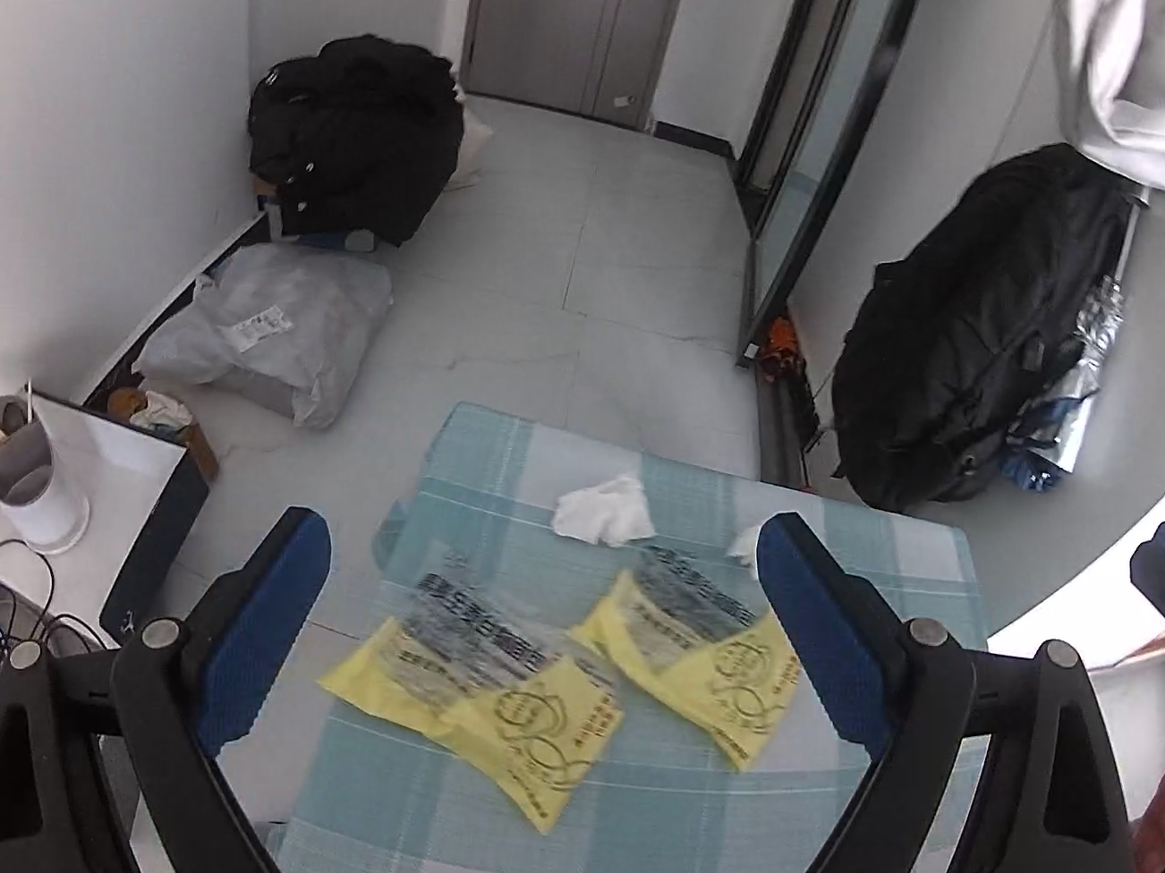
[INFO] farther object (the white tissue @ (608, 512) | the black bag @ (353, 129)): The black bag.
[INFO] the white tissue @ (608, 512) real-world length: 5.5 centimetres.
